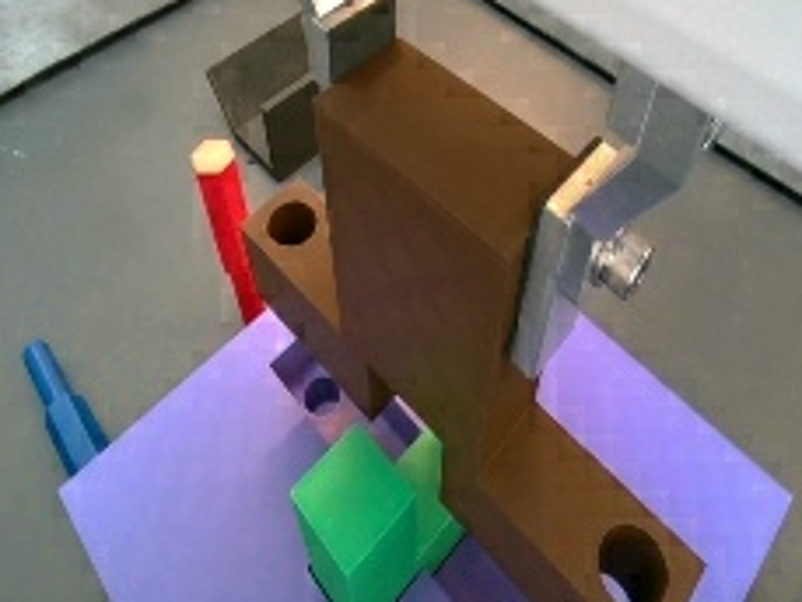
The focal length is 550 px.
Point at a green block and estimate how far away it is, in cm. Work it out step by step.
Pixel: (355, 512)
Edges: (317, 464), (401, 589)
Size in the image = sqrt((401 - 317)^2 + (589 - 464)^2) = 151 px
Real size ≈ 5.2 cm
Depth = focal length * real size / size in the image = 550 * 5.2 / 151 = 18.9 cm
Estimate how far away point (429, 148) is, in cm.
13.1
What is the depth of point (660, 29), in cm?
6.4
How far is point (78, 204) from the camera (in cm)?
40.5
